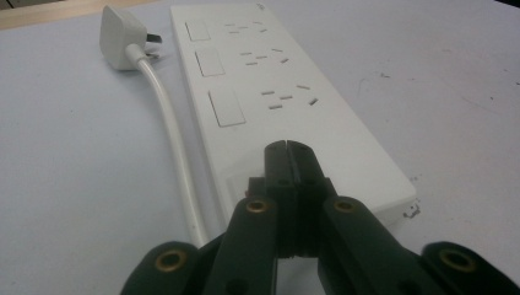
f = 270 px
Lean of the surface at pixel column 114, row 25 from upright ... 27°
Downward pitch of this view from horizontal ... 49°
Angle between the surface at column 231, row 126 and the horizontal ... 2°
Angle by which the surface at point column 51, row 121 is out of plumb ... 90°
